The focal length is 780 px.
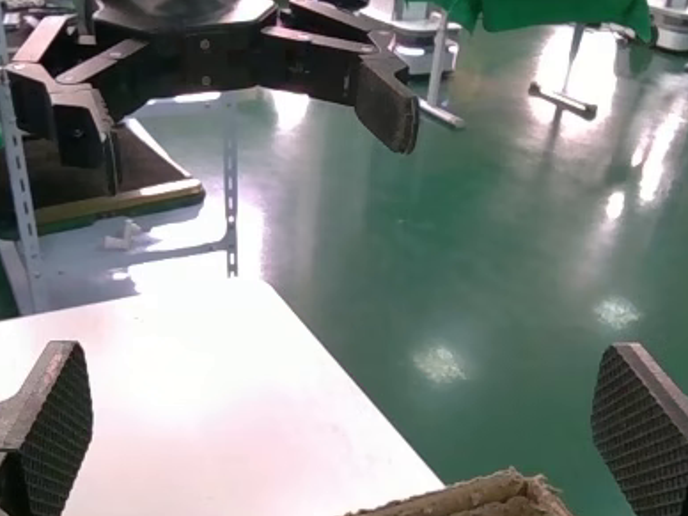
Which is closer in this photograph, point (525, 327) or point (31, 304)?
point (31, 304)

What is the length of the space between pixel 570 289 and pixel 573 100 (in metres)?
1.999

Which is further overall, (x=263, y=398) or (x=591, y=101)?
(x=591, y=101)

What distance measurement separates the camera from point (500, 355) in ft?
7.450

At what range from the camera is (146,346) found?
1022 mm

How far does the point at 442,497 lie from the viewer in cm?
44.6

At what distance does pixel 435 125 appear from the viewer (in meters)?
3.996

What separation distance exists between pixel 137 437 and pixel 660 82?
4.710 metres

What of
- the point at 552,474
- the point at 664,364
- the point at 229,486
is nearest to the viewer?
the point at 229,486

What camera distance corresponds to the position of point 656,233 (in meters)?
3.047

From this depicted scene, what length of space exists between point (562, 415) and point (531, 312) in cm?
50.1

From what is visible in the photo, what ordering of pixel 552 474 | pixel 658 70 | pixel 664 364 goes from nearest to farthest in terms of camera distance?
1. pixel 552 474
2. pixel 664 364
3. pixel 658 70

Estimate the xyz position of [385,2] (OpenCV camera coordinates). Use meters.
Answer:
(0.237, -1.513, 4.763)

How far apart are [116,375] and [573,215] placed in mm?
2498

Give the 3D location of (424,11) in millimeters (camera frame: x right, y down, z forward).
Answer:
(454, -1413, 4623)

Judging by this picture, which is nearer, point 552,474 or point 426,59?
point 552,474

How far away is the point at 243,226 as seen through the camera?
2.962 meters

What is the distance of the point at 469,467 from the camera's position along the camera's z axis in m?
1.858

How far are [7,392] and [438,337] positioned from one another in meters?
1.595

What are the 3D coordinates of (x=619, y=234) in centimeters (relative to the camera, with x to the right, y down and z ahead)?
(103.4, -8.0, 300.9)

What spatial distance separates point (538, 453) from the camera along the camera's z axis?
1.921m

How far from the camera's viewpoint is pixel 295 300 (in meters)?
2.511

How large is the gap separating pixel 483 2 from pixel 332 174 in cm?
109.9
